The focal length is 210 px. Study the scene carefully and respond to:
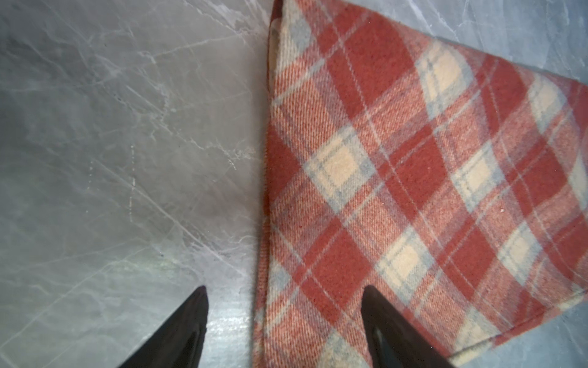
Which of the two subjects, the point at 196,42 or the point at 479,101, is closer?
the point at 196,42

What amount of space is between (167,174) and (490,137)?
0.834ft

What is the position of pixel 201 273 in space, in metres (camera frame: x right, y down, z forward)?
(-0.053, 0.054, 0.129)

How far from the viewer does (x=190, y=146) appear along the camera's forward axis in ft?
0.412

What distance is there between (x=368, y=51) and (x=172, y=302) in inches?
7.65

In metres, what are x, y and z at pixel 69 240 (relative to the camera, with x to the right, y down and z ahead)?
(-0.116, 0.030, 0.110)

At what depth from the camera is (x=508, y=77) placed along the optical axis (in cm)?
18.1

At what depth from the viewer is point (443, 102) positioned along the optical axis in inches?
6.25

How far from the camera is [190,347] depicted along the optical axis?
78 millimetres

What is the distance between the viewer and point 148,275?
0.121 meters

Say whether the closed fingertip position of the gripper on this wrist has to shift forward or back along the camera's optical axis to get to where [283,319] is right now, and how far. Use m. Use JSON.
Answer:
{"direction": "forward", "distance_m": 0.045}

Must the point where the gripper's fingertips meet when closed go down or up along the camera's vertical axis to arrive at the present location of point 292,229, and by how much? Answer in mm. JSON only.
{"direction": "up", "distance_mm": 19}

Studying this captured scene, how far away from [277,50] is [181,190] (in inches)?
4.05

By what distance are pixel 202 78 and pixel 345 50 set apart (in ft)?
0.305

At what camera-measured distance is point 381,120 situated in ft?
0.477

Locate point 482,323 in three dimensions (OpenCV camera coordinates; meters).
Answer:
(0.174, 0.119, 0.183)

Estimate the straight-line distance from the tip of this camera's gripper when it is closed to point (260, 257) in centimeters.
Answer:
4.8

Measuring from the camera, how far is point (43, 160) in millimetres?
106

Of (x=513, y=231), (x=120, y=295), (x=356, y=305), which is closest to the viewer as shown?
(x=120, y=295)

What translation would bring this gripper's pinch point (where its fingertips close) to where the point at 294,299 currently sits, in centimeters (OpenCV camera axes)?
(0.6, 2.5, 4.7)

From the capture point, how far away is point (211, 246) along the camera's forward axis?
130 mm

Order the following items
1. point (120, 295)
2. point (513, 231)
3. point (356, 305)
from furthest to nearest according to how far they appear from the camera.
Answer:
point (513, 231) > point (356, 305) > point (120, 295)

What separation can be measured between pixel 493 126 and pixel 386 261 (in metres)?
0.145

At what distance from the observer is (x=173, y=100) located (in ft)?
0.403

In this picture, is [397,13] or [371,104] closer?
[371,104]

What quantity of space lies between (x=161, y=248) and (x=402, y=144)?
0.575 ft

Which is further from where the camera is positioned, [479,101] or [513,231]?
[513,231]
